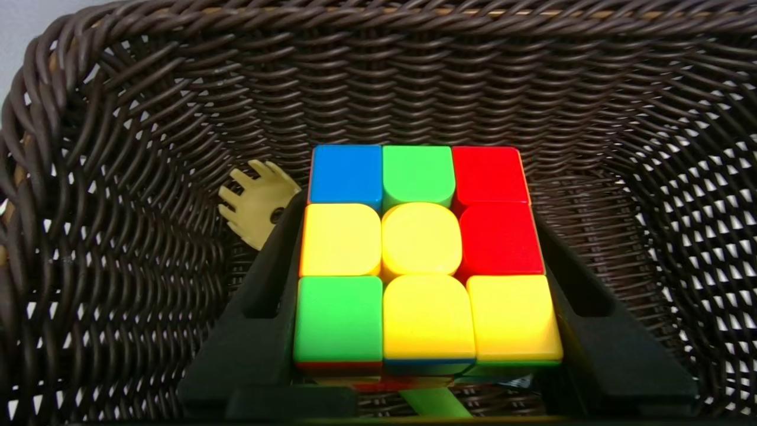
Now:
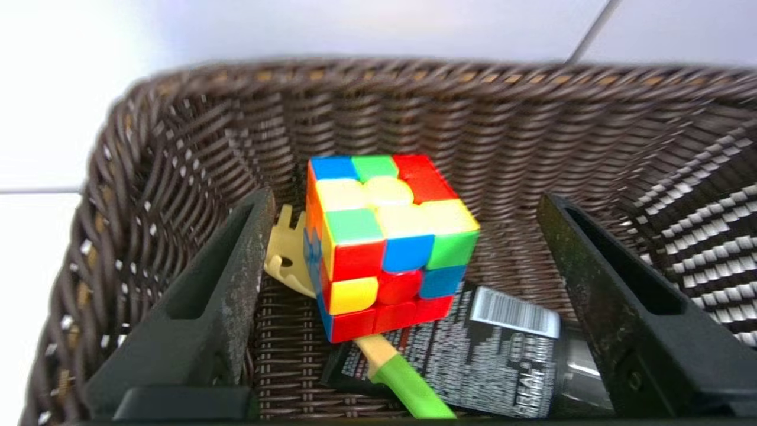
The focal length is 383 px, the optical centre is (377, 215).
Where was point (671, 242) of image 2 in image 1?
[669, 199]
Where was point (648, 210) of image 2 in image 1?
[645, 166]
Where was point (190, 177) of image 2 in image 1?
[138, 131]
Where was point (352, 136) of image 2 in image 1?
[319, 83]
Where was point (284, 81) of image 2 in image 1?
[235, 13]
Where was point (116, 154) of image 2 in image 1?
[36, 97]
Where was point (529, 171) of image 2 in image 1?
[516, 123]
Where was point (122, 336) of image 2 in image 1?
[51, 303]
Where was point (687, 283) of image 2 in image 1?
[684, 241]
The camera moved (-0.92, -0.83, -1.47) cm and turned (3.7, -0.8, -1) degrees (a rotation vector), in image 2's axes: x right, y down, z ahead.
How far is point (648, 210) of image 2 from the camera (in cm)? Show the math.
Match in image 1: (645, 166)
Lens distortion: small
Without the rotation = (645, 166) rotated by (-3.7, 0.8, 1) degrees = (652, 195)
Shift in y = 195 − 210 = -15 px
Pixels from centre = 195 − 215 = -20 px
Depth = (focal length × move down − pixels from centre × move ahead) ÷ shift = (383 × (-0.83) − (-20) × (-1.47)) ÷ (-15) = (-317.89 − 29.4) ÷ (-15) = -347.29 ÷ (-15) = 23.2 cm
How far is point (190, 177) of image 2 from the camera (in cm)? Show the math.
Match in image 1: (138, 131)
Lens distortion: small
Without the rotation = (138, 131) rotated by (-3.7, 0.8, 1) degrees = (149, 153)
Shift in x = 149 − 190 = -41 px
Pixels from centre = 149 − 377 = -228 px
Depth = (focal length × move right − pixels from centre × move ahead) ÷ shift = (383 × (-0.92) − (-228) × (-1.47)) ÷ (-41) = (-352.36 − 335.16) ÷ (-41) = -687.52 ÷ (-41) = 16.8 cm
